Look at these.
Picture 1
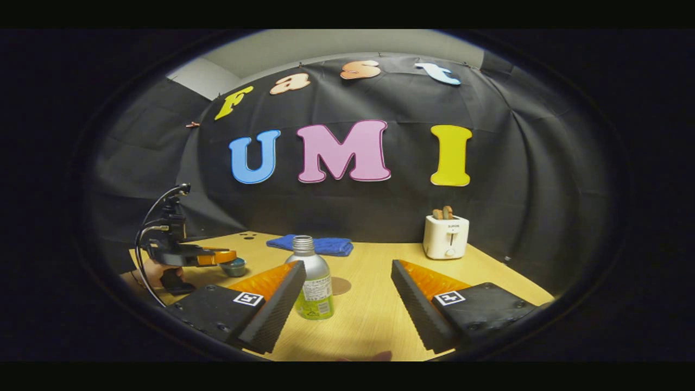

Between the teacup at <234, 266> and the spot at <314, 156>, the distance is 55 cm.
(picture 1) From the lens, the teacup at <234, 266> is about 32 cm away.
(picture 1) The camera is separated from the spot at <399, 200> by 67 cm.
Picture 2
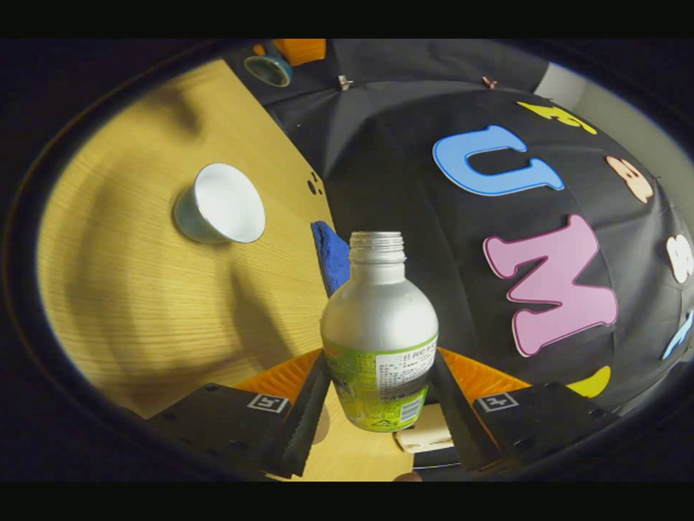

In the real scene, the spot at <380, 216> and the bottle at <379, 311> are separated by 45 cm, point to point.
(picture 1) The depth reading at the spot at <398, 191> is 67 cm.
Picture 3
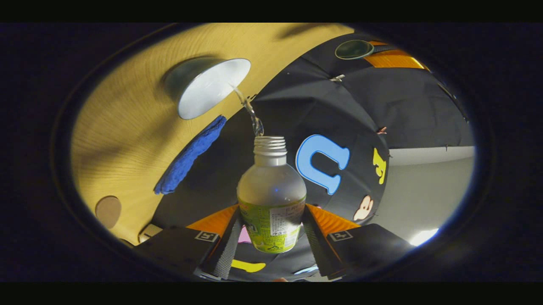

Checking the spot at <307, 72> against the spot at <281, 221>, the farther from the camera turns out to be the spot at <307, 72>.
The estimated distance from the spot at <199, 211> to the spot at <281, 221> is 49 cm.
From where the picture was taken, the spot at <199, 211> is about 43 cm away.
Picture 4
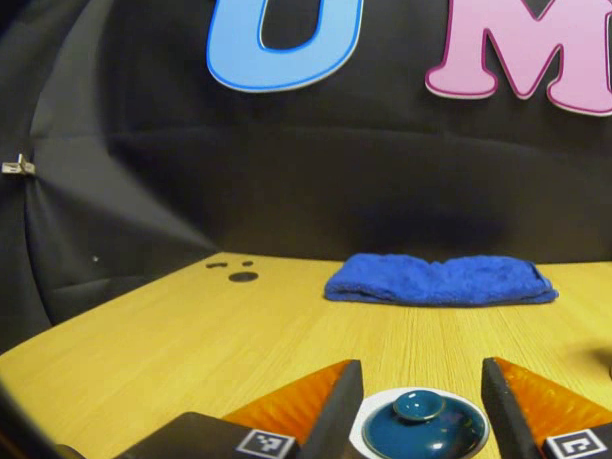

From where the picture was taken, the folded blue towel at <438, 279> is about 44 cm away.
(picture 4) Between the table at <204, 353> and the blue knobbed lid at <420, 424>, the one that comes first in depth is the blue knobbed lid.
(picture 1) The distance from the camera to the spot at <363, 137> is 65 cm.
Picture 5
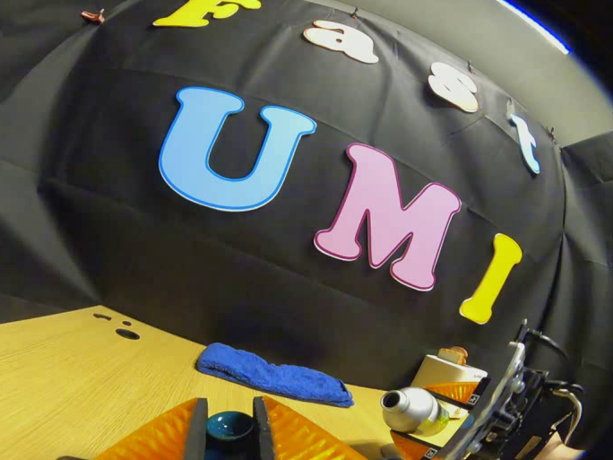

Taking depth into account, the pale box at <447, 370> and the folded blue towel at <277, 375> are 44 cm apart.
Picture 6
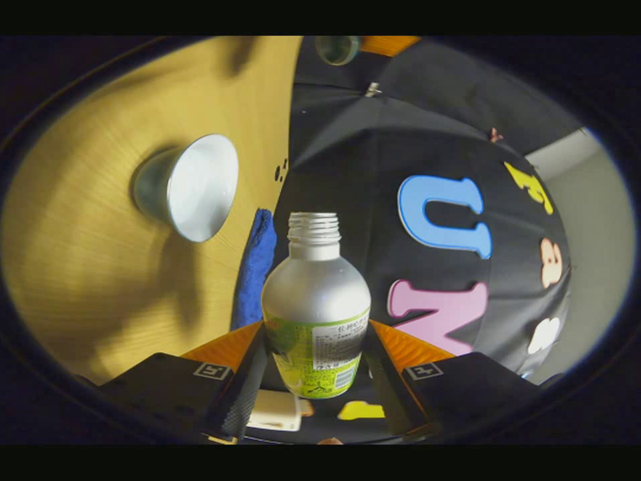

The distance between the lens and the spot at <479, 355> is 6 cm.
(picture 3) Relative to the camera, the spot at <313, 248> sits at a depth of 8 cm.
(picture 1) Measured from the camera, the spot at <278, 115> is 64 cm away.
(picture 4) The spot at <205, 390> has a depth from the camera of 24 cm.
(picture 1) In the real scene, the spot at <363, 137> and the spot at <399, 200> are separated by 33 cm, point to point.
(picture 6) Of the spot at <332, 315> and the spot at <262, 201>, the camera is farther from the spot at <262, 201>.
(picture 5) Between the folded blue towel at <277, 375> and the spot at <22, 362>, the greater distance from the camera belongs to the folded blue towel at <277, 375>.
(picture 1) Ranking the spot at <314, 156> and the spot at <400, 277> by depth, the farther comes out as the spot at <314, 156>.
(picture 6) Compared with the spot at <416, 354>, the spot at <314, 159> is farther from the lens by 41 cm.
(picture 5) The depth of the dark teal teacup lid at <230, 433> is 9 cm.
